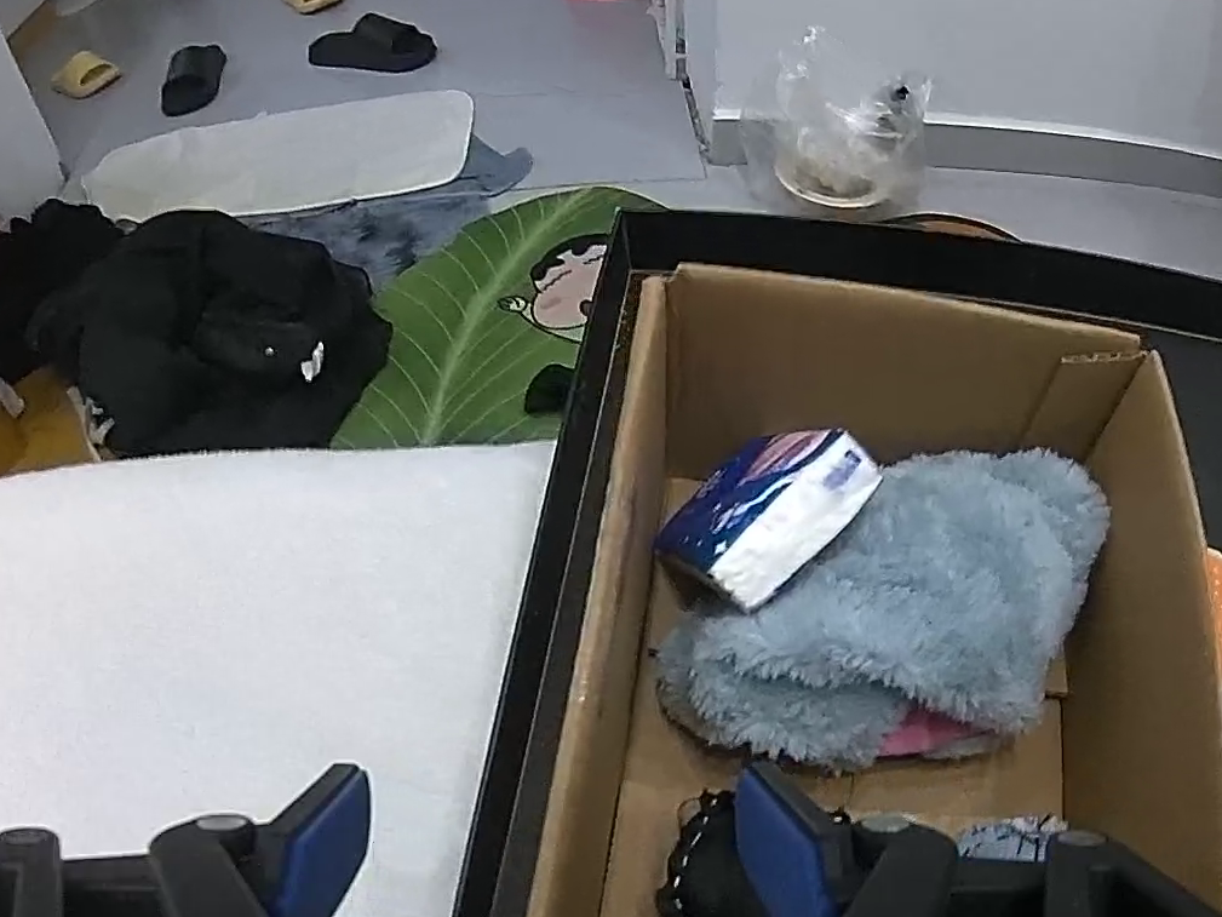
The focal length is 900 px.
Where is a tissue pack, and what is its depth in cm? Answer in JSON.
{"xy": [769, 517], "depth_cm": 22.1}
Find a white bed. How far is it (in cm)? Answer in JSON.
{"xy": [24, 632], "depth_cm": 32.4}
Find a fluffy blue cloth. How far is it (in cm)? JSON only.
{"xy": [896, 608], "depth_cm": 21.1}
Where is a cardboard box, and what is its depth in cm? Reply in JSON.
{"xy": [1163, 536], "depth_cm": 20.3}
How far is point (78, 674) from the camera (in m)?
0.313
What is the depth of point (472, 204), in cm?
116.6
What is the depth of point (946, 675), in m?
0.206
